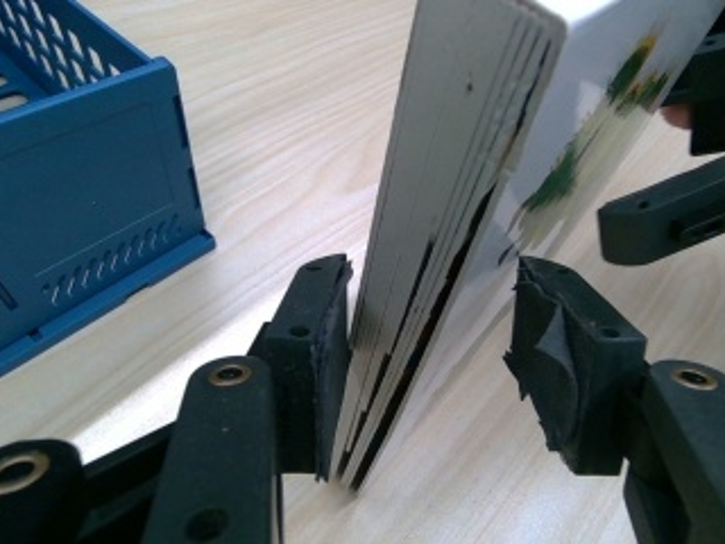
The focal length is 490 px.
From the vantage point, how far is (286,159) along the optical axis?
29.7cm

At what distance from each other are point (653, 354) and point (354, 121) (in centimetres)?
22.6

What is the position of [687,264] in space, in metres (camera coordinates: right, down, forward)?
(0.193, -0.005, 0.280)

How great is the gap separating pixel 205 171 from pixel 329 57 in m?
0.152

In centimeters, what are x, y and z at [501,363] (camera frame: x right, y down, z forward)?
(6.5, 4.3, 22.7)

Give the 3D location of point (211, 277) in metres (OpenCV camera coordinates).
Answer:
(-0.071, 0.003, 0.239)

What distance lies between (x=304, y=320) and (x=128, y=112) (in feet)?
0.452

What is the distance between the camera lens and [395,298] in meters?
0.094

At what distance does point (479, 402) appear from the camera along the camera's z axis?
21.3cm

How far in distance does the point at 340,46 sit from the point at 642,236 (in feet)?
1.034

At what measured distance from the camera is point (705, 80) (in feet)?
0.552

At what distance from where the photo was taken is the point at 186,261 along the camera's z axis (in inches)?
9.44

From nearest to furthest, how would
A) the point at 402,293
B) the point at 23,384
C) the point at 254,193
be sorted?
the point at 402,293
the point at 23,384
the point at 254,193

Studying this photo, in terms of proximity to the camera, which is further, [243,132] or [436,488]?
[243,132]

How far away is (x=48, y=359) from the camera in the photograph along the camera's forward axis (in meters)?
0.206

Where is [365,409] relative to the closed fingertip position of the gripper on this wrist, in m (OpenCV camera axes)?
(-0.015, 0.030, 0.023)

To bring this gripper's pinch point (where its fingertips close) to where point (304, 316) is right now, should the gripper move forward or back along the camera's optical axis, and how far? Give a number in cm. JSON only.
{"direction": "back", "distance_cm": 3.0}

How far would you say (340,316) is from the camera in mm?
95

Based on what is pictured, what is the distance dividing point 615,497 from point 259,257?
0.629 feet

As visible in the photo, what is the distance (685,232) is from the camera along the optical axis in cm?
13.4

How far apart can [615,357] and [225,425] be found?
0.178 ft

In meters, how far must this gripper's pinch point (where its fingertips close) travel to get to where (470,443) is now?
0.113

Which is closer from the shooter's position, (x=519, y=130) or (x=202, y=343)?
(x=519, y=130)

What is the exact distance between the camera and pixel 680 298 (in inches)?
10.37

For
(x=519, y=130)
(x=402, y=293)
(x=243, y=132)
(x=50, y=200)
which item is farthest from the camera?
(x=243, y=132)

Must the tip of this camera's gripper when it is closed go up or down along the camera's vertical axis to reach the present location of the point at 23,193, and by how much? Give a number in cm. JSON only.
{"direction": "up", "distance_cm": 3.3}
